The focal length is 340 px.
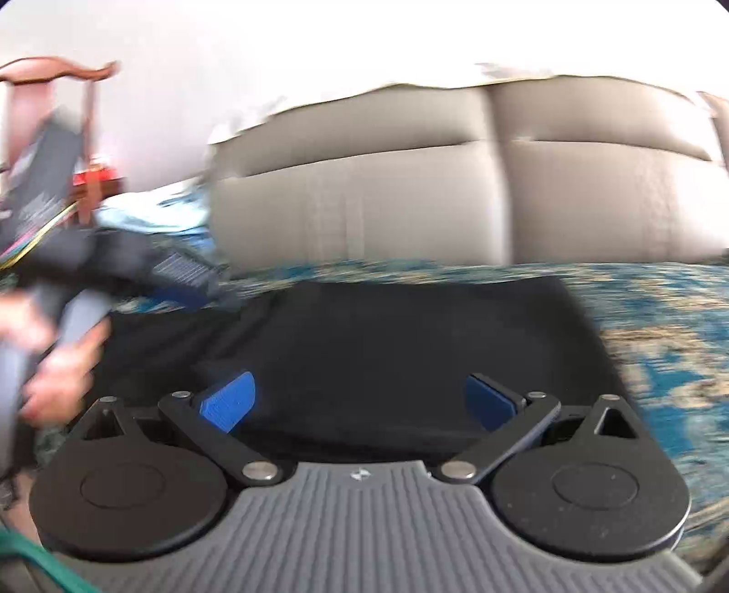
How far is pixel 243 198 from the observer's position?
739 millimetres

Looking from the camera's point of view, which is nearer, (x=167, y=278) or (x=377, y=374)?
(x=167, y=278)

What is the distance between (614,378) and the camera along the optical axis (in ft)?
0.626

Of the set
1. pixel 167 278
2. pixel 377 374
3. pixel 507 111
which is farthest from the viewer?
pixel 507 111

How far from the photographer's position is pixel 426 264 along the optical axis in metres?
0.594

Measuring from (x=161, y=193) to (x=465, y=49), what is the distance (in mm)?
927

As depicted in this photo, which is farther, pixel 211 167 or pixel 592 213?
pixel 211 167

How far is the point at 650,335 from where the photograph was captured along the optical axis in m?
0.222

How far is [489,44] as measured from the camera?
0.630 metres

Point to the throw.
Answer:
(661, 329)

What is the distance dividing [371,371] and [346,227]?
0.435 meters

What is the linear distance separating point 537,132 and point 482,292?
1.613 feet

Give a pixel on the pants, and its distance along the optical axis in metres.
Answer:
(387,347), 0.275 metres

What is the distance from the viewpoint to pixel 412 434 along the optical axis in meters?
0.196

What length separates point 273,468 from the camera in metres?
0.058

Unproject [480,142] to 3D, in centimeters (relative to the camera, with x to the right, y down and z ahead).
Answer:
(24.6, -30.2, 62.5)

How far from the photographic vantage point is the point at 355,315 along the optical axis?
32.1 centimetres

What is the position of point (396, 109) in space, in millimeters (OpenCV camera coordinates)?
(76, -382, 651)

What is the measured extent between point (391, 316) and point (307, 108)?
0.606 m
